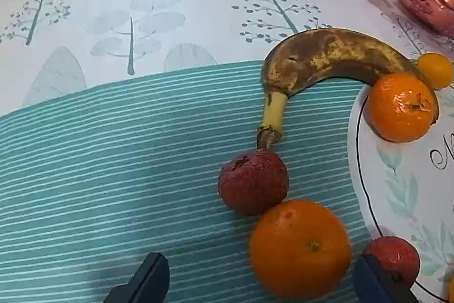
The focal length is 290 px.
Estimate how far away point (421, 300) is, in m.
0.147
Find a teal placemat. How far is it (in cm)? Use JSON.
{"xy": [21, 218], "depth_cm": 12.8}
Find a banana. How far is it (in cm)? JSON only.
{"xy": [308, 57], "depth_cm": 16.6}
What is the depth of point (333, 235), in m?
0.118
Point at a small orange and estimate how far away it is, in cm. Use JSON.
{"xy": [300, 250], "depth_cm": 11.2}
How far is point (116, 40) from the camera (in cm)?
18.2
